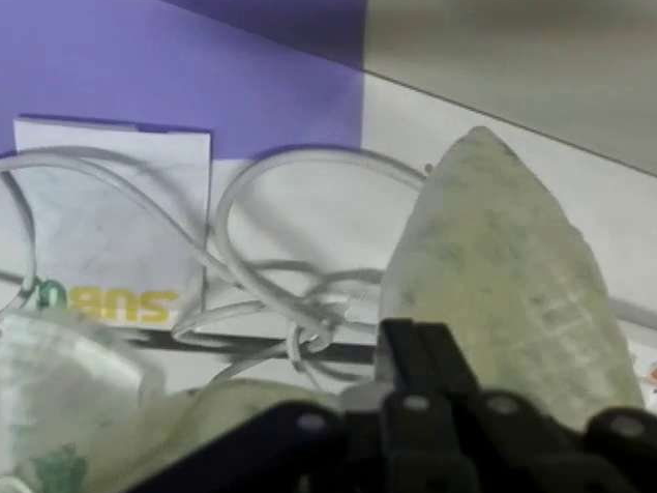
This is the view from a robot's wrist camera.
1. Which object has the greater depth, the spot at (396, 102) or the spot at (387, 486)?
Options: the spot at (387, 486) | the spot at (396, 102)
the spot at (396, 102)
2. How far into the scene is the spot at (311, 340), counting from the camera?
Options: 14 cm | 7 cm | 57 cm | 28 cm
57 cm
3. How far does the spot at (180, 186) lie from the point of view of this shot?
Options: 107 cm | 73 cm | 35 cm | 51 cm
51 cm
4. Calculate the distance from the spot at (311, 340) to the spot at (396, 102).
Options: 19 cm | 31 cm | 12 cm
19 cm
5. how far between the spot at (27, 190) and the spot at (275, 314)
Options: 19 cm | 84 cm | 32 cm | 51 cm
19 cm
6. Report the depth value at the spot at (192, 292).
Options: 95 cm | 54 cm
54 cm
7. depth from camera for the spot at (27, 190)
Options: 50 cm | 88 cm
50 cm
8. Tell me the distance from the viewpoint to the spot at (275, 314).
Options: 56 cm | 80 cm
56 cm
